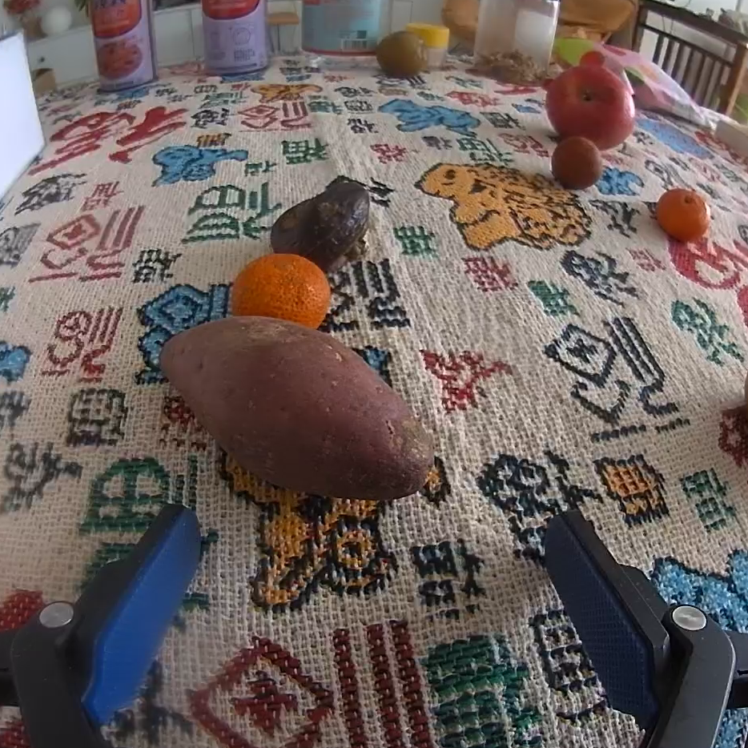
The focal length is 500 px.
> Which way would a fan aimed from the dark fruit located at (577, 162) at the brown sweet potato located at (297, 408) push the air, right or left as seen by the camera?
left
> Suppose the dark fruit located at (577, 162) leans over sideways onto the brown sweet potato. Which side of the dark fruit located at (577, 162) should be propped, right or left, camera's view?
left
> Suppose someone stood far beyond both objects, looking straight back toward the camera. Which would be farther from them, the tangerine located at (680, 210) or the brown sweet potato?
the brown sweet potato
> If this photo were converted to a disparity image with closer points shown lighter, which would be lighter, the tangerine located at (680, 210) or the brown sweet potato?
the brown sweet potato
